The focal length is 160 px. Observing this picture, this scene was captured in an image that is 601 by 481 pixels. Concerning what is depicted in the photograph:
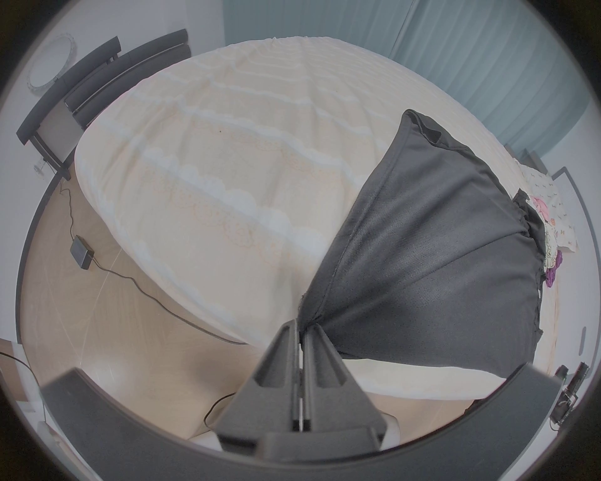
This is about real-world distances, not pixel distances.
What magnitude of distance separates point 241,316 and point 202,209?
79 mm

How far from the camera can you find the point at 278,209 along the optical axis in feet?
0.374

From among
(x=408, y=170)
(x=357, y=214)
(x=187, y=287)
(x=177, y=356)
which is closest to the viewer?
(x=187, y=287)

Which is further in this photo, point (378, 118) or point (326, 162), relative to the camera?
point (378, 118)

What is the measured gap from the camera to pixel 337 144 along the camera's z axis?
14.6 cm

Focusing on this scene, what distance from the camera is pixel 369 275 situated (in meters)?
0.108

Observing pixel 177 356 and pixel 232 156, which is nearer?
pixel 232 156

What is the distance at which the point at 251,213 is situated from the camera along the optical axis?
0.363 feet

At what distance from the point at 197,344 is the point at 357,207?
58.4 centimetres

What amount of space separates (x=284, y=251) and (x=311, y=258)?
0.019 metres

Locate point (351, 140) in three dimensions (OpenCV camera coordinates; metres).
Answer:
(0.056, -0.107, 0.153)

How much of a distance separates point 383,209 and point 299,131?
111mm

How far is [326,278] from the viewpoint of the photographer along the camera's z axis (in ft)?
0.344

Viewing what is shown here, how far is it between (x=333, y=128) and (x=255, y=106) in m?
0.095

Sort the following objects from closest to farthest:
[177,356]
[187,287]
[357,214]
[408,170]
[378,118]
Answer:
[187,287], [357,214], [408,170], [378,118], [177,356]

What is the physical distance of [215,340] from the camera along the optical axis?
1.383 feet

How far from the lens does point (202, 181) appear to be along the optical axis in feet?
0.372

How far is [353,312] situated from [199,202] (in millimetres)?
138

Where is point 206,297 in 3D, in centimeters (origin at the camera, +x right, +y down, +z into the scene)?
(-6.0, 3.7, 9.3)

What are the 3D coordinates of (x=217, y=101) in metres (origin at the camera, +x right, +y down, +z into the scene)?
(-0.103, -0.174, 0.151)

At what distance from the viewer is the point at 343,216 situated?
11.9 centimetres

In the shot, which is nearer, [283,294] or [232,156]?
[283,294]

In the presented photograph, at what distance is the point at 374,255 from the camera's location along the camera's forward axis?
0.363 ft
